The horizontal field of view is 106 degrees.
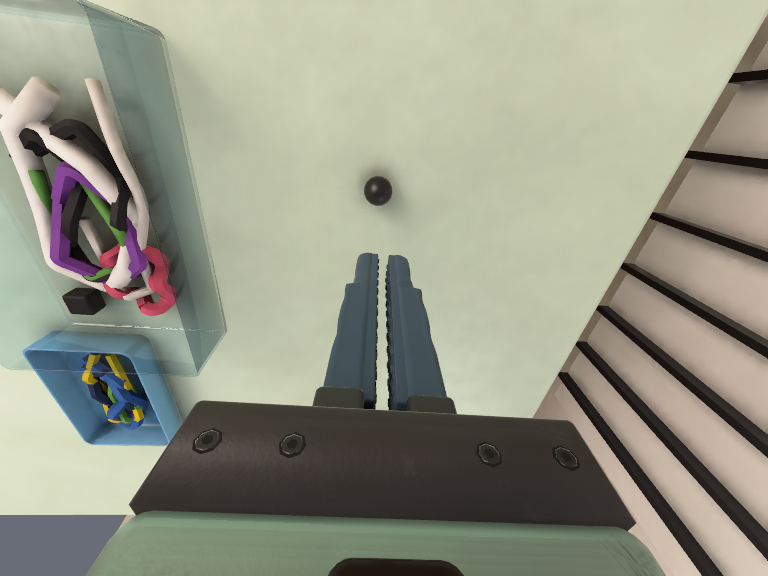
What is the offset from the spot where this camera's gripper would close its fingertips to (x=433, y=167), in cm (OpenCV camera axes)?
(6.2, -13.7, 19.2)

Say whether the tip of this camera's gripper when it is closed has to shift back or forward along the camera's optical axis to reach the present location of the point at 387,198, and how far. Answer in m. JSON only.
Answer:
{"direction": "forward", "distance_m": 0.180}

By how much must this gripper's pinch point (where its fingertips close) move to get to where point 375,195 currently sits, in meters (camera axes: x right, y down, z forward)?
(-0.009, -0.097, 0.173)

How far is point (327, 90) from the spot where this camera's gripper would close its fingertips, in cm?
25.7

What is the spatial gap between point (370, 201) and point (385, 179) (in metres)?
0.031

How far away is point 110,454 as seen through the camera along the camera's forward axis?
2.074 ft

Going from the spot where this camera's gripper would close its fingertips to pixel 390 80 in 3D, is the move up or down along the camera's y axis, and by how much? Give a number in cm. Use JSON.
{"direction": "up", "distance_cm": 21.1}

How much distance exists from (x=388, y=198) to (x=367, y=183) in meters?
0.030

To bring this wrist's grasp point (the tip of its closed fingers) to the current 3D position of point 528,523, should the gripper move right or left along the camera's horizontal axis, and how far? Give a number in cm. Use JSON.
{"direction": "right", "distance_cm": 2.4}

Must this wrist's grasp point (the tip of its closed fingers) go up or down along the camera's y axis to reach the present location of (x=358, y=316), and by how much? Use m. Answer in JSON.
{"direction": "down", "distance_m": 0.022}

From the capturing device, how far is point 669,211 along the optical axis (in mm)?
812

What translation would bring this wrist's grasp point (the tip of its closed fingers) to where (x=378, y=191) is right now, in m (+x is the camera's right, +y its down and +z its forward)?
(-0.005, -0.101, 0.171)

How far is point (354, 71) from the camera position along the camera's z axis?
307 mm

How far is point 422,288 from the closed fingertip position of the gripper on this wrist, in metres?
0.288

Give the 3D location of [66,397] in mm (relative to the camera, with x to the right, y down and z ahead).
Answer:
(-535, 185, 490)

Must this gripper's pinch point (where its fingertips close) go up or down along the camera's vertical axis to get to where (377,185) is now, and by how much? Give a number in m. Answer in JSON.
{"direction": "up", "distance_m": 0.107}

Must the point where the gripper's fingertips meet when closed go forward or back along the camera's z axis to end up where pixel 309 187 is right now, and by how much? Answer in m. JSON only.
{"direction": "forward", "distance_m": 0.197}

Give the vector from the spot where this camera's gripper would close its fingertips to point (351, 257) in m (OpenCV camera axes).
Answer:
(-0.046, -0.032, 0.249)

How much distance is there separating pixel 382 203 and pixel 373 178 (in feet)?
0.099

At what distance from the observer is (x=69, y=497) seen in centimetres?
71.5
